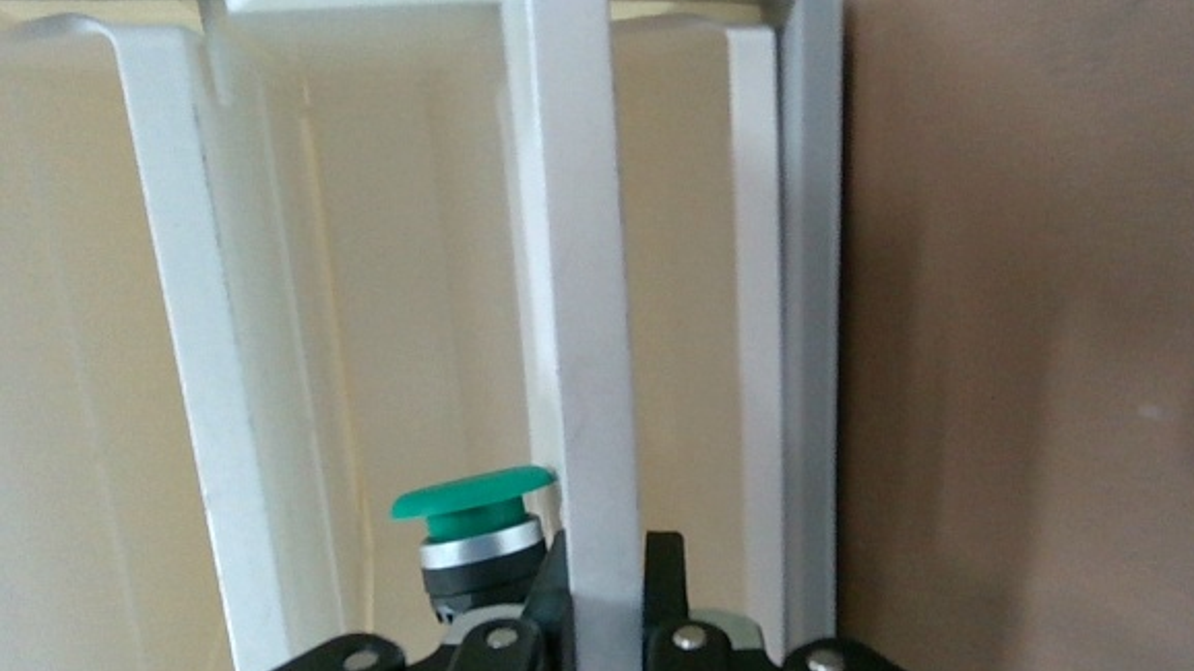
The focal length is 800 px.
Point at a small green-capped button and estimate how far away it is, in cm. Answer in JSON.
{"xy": [484, 502], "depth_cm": 16.3}
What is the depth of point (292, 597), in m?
0.190
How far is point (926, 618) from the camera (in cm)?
19.9
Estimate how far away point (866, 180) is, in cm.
20.8
